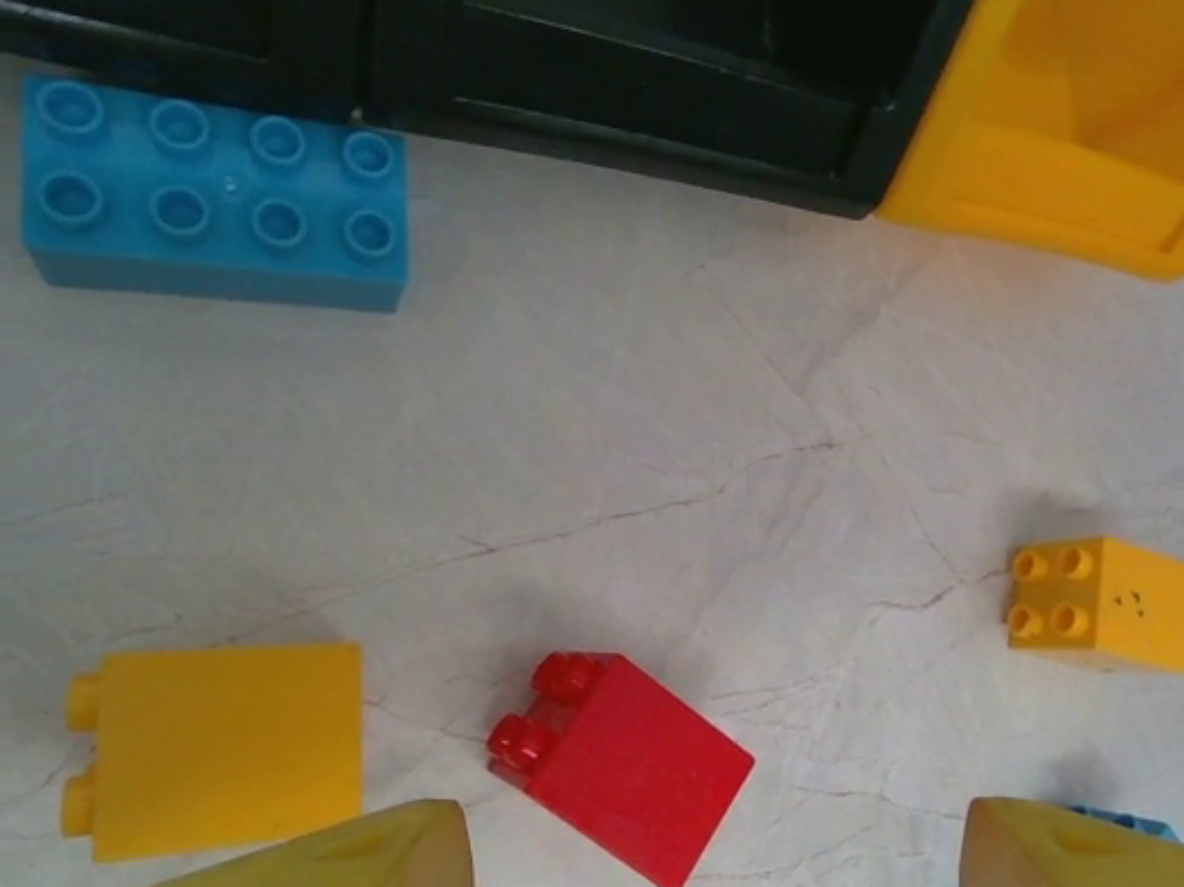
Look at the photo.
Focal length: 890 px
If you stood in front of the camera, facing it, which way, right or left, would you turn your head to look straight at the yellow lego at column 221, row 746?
right
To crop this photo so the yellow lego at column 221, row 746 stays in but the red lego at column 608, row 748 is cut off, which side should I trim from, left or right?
right
